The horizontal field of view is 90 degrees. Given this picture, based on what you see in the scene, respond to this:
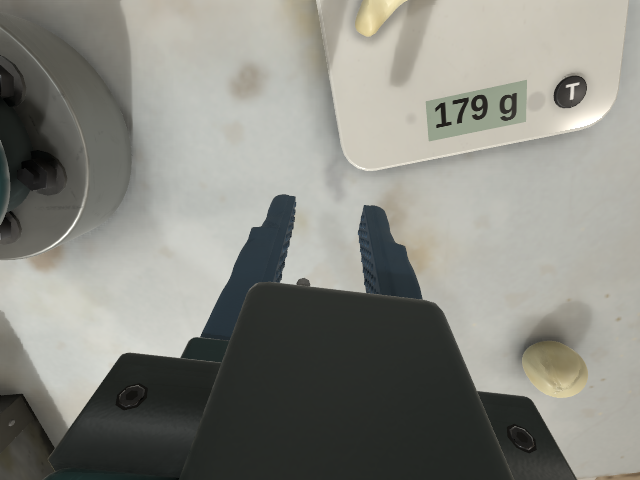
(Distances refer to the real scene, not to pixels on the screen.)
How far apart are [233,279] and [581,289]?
290 millimetres

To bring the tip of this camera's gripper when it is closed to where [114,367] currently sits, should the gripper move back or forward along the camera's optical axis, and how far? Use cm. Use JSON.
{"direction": "back", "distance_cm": 10.9}

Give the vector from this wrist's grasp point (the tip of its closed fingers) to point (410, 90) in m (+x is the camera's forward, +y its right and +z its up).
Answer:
(0.027, 0.051, 0.077)

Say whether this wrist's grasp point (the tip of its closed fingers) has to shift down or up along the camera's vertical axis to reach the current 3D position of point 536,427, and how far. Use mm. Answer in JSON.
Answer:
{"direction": "down", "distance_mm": 47}

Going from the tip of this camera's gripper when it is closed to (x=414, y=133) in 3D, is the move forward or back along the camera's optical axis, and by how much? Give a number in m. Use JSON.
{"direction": "forward", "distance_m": 0.036}

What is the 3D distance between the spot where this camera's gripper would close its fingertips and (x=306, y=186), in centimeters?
7.3

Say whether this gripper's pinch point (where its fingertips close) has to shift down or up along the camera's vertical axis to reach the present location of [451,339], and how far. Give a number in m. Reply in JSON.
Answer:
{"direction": "down", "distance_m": 0.027}

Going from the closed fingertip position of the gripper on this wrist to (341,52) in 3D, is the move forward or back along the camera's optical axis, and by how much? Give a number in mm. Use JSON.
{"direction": "forward", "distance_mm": 20}

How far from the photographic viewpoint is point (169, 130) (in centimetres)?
22.2

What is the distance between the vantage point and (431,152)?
20.8 centimetres

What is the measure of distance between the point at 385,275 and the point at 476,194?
16.0 cm

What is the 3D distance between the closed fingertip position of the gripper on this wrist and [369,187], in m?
0.078

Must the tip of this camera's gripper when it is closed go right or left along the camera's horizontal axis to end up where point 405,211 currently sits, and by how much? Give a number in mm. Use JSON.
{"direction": "right", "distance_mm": 60}

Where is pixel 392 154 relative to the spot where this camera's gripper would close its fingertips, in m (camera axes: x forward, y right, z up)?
(0.041, 0.043, 0.042)

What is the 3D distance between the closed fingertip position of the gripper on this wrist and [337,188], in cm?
7.2

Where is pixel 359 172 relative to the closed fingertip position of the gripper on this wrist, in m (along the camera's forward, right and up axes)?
(0.063, 0.024, 0.035)

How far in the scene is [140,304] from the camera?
273mm

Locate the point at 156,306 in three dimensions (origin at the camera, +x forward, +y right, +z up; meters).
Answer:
(0.273, -0.139, -0.056)

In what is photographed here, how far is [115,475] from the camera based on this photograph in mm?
45

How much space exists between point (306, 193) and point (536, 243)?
0.181 m
